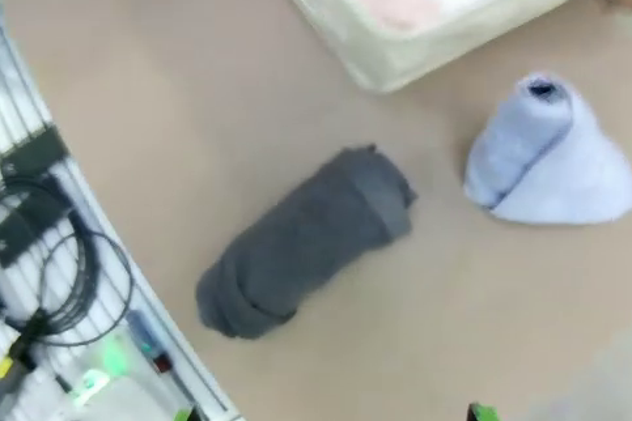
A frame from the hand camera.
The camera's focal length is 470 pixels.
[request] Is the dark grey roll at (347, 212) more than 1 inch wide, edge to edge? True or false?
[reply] true
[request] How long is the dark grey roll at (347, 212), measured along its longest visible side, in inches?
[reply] It measures roughly 8.2 inches.
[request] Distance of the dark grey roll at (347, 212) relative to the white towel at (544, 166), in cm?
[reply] About 15.6 centimetres, straight-line.
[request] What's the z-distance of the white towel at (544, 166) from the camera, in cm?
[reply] Somewhere near 32.4 centimetres.
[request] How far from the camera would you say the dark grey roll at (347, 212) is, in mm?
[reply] I'd estimate 368 millimetres.
